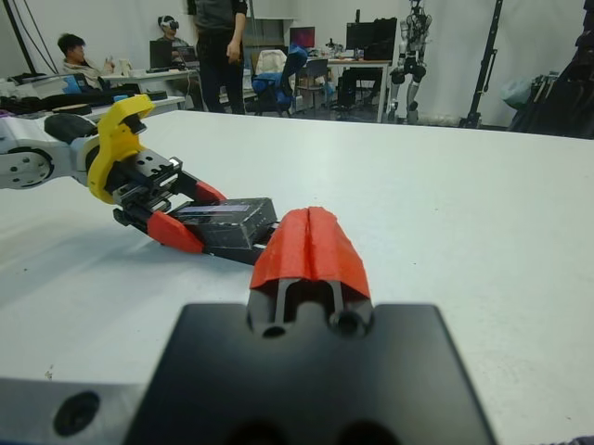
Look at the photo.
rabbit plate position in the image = No rabbit plate in this image.
